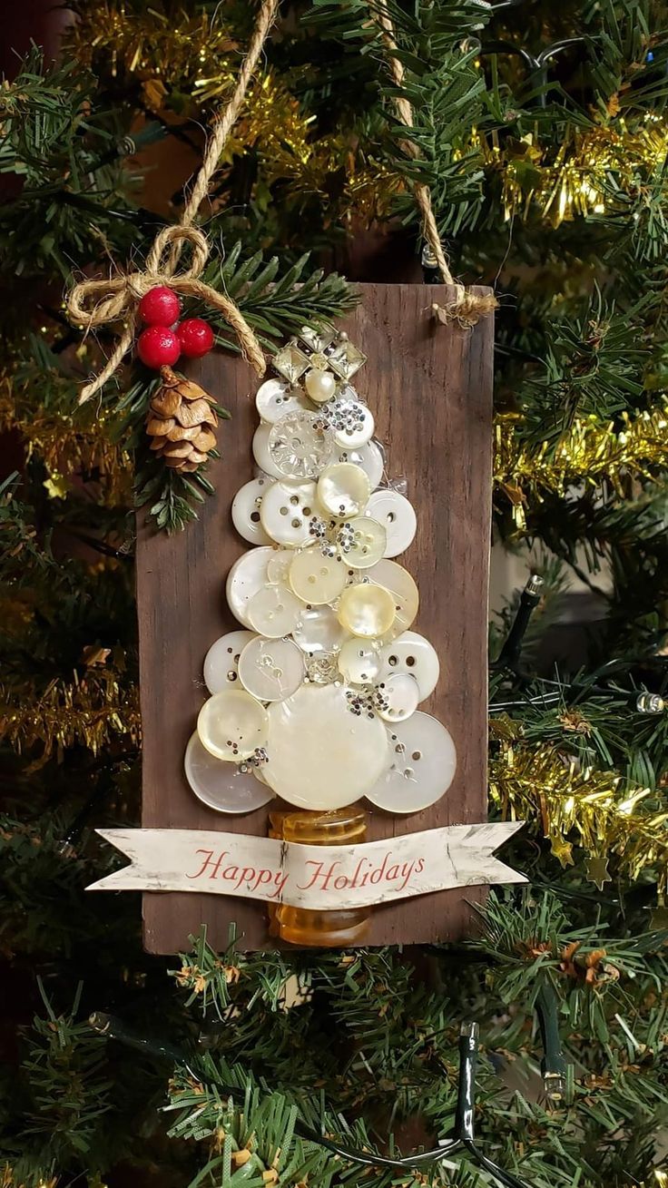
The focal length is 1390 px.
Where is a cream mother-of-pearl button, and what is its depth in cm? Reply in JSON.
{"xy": [323, 749], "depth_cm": 26.7}
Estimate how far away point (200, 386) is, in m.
0.266
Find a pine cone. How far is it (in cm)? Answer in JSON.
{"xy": [181, 422], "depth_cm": 25.7}
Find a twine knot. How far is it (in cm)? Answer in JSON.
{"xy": [138, 284], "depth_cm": 25.8}
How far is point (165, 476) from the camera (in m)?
0.264
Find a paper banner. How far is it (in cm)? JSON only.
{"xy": [311, 864], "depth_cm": 26.6}
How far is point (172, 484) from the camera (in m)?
0.264
